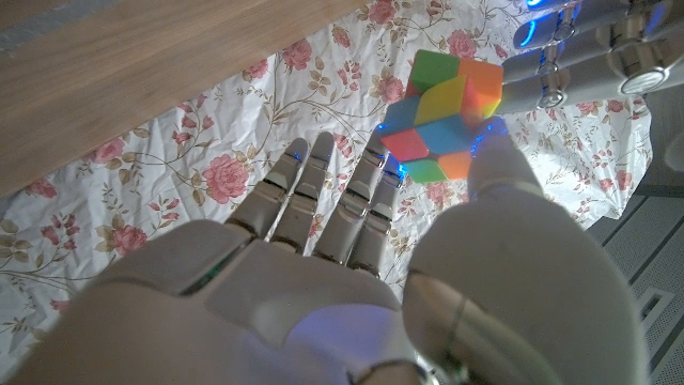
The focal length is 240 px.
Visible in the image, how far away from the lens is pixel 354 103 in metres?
0.510

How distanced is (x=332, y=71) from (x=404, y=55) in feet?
0.535

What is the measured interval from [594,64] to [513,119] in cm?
57.6

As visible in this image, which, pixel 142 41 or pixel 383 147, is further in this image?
pixel 142 41

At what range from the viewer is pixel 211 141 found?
45.3 cm

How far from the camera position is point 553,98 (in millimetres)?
128

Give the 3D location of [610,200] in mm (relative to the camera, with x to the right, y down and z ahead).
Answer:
(824, -1, 745)

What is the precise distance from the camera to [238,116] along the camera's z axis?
0.463 meters

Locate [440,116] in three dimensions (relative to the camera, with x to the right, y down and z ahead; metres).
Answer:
(0.045, -0.037, 0.113)

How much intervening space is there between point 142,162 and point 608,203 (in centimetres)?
122.5

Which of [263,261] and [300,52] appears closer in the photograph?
[263,261]

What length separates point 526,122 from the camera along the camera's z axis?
60.8 centimetres

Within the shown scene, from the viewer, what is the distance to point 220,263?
0.068 m

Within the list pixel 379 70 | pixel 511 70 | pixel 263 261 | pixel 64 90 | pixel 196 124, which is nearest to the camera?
pixel 263 261

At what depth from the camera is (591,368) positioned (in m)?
0.036

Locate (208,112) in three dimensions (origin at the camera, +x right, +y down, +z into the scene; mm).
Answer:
(-256, -152, 447)

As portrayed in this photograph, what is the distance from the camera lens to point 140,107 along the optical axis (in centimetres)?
36.1

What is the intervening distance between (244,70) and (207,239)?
1.552ft

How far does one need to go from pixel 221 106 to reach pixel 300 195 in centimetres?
41.5

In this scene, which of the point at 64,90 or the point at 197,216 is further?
the point at 197,216

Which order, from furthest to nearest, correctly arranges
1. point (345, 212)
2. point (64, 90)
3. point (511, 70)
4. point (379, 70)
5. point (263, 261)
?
point (379, 70)
point (64, 90)
point (511, 70)
point (345, 212)
point (263, 261)

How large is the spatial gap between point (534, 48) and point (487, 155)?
0.121m

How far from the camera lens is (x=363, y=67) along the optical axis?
0.510m
